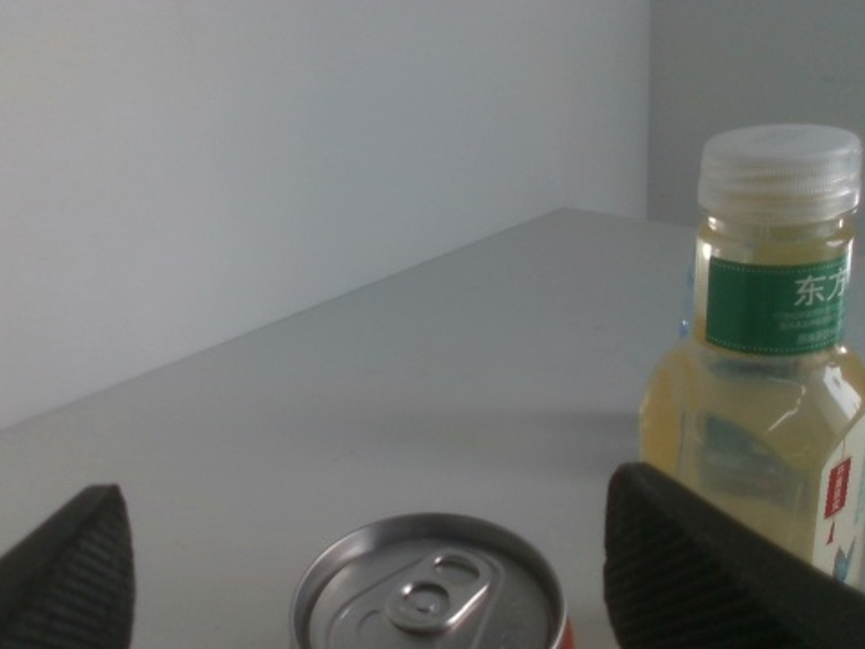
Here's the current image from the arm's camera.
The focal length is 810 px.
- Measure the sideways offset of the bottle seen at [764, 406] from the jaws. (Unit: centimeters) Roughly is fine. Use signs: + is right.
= 12
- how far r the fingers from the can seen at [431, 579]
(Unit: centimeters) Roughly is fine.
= 5
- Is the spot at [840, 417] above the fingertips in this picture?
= yes
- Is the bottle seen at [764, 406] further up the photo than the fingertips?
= yes
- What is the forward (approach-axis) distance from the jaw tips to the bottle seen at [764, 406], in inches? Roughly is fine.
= 4
